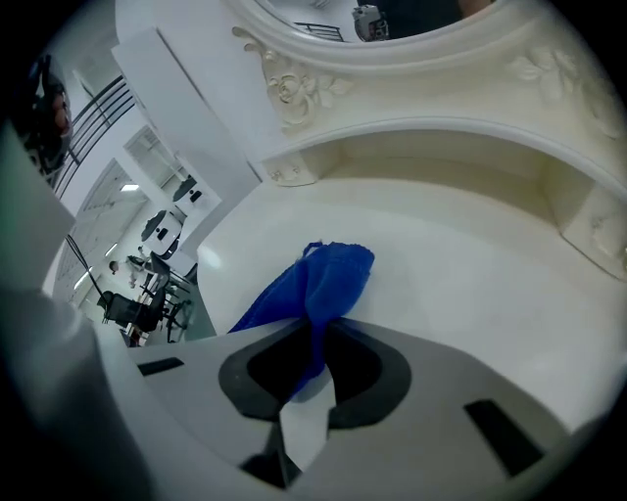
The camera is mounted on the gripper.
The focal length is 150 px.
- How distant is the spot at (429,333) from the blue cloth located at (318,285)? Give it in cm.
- 8.9 cm
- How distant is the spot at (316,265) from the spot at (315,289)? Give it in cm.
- 1.8 cm
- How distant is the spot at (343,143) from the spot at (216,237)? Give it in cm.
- 40.6 cm
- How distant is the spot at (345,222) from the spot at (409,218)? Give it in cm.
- 7.6 cm
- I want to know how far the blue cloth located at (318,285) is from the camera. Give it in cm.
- 10.5 cm
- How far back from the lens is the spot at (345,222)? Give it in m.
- 0.184 m
